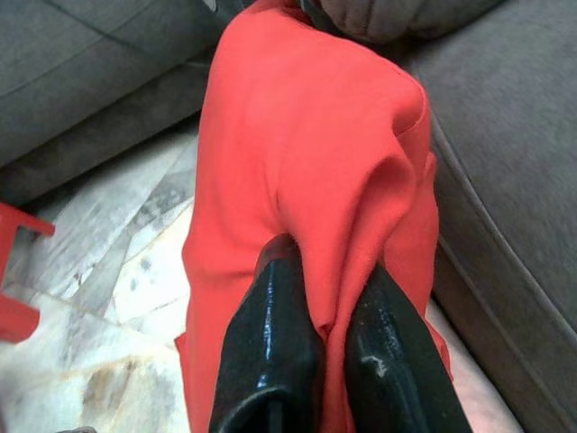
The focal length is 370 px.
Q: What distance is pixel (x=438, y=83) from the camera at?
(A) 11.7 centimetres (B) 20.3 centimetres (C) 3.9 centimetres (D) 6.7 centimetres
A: (B)
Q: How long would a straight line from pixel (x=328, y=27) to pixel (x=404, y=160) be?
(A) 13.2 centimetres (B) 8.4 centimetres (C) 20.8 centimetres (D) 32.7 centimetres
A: (C)
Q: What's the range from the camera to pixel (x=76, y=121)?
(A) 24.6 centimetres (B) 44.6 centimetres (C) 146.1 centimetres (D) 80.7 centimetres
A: (D)
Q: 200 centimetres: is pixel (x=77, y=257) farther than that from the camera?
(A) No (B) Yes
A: (A)
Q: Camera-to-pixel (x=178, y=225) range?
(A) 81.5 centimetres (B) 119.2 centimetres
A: (A)
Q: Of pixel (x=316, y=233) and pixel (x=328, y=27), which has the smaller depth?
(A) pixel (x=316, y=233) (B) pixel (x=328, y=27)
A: (A)
